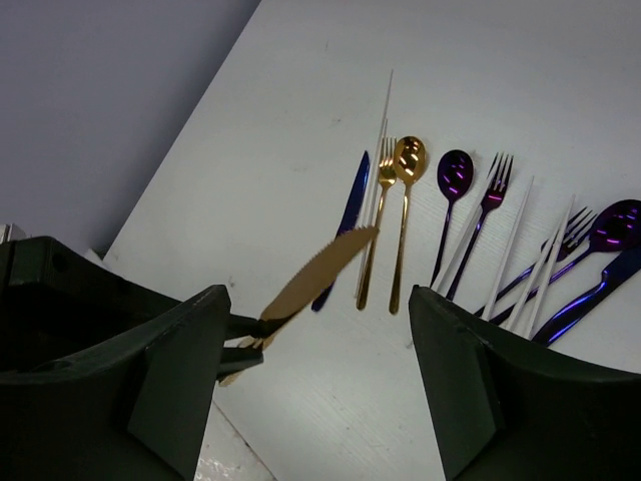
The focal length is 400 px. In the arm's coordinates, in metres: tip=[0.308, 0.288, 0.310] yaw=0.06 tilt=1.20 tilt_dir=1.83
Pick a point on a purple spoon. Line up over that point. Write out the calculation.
Purple spoon: at (615, 230)
Where the gripper would land: (454, 337)
Error right in the image ~ 0.151 m
Error up in the image ~ 0.087 m
Image right, in the arm's axes = (cos(yaw), sin(yaw)) = (cos(0.06), sin(0.06)) = (0.998, 0.060)
Image up, in the arm's axes = (-sin(yaw), cos(yaw)) = (-0.060, 0.998)
Move = error right * image right + error up * image up = 0.151 * (0.998, 0.060) + 0.087 * (-0.060, 0.998) = (0.145, 0.096) m
New position = tip + move = (0.308, 0.288) + (0.145, 0.096) = (0.453, 0.384) m
Length of the move = sqrt(0.145**2 + 0.096**2) = 0.174 m
Already lined up (within 0.02 m)? 0.174 >= 0.02, so no
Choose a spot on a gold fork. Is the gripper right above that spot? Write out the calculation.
Gold fork: at (386, 162)
Where the gripper would land: (454, 337)
Error right in the image ~ -0.060 m
Error up in the image ~ 0.213 m
Image right, in the arm's axes = (cos(yaw), sin(yaw)) = (cos(0.06), sin(0.06)) = (0.998, 0.060)
Image up, in the arm's axes = (-sin(yaw), cos(yaw)) = (-0.060, 0.998)
Move = error right * image right + error up * image up = -0.060 * (0.998, 0.060) + 0.213 * (-0.060, 0.998) = (-0.073, 0.209) m
New position = tip + move = (0.308, 0.288) + (-0.073, 0.209) = (0.235, 0.497) m
Length of the move = sqrt((-0.073)**2 + 0.209**2) = 0.221 m
Lined up (within 0.02 m)? 0.221 >= 0.02, so no
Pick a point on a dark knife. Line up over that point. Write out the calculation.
Dark knife: at (355, 200)
Where the gripper would land: (454, 337)
Error right in the image ~ -0.105 m
Error up in the image ~ 0.172 m
Image right, in the arm's axes = (cos(yaw), sin(yaw)) = (cos(0.06), sin(0.06)) = (0.998, 0.060)
Image up, in the arm's axes = (-sin(yaw), cos(yaw)) = (-0.060, 0.998)
Move = error right * image right + error up * image up = -0.105 * (0.998, 0.060) + 0.172 * (-0.060, 0.998) = (-0.115, 0.165) m
New position = tip + move = (0.308, 0.288) + (-0.115, 0.165) = (0.193, 0.453) m
Length of the move = sqrt((-0.115)**2 + 0.165**2) = 0.201 m
Already lined up (within 0.02 m)? 0.201 >= 0.02, so no
